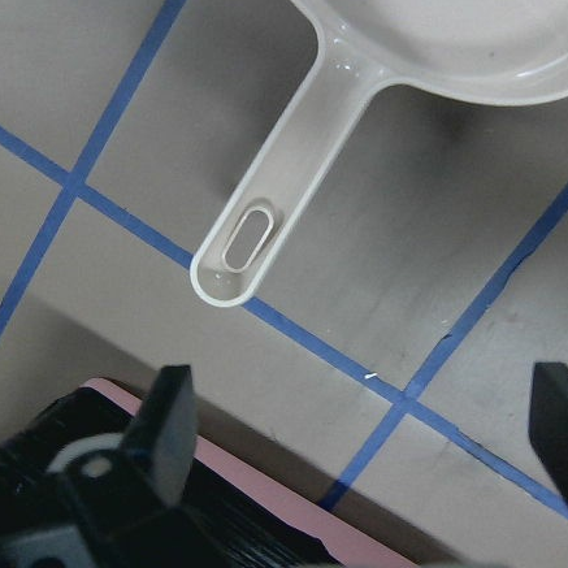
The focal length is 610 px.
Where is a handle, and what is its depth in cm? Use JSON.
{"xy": [282, 178], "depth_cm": 33.9}
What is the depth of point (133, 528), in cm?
8.7
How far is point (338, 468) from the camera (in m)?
0.404
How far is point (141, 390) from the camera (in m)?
0.401
